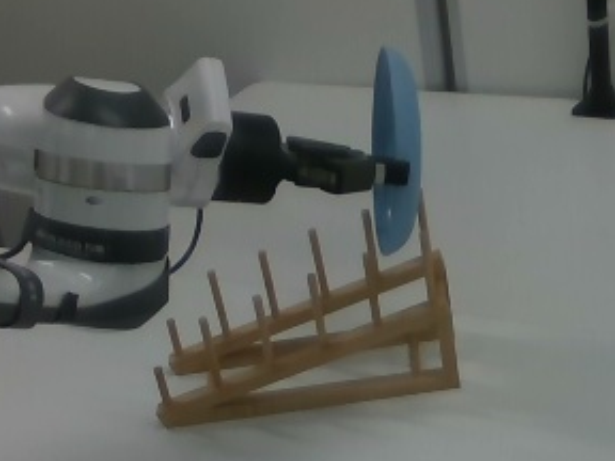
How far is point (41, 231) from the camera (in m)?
0.93
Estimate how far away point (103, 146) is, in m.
0.91
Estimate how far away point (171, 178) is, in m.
1.03
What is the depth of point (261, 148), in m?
1.06
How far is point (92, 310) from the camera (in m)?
0.93
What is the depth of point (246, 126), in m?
1.06
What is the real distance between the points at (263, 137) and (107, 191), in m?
0.18
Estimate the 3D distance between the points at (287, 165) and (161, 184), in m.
0.15
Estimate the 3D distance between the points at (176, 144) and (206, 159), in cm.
2.6
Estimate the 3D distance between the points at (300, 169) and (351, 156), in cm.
5.7
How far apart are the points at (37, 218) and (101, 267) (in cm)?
6.2
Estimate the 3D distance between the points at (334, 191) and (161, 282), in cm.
17.6
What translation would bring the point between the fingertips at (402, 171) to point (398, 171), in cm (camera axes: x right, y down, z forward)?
-0.4, 0.3, -1.7
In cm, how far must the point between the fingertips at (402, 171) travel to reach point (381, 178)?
3.2
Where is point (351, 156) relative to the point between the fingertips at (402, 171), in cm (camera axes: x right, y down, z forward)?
-4.4, -0.6, -4.3
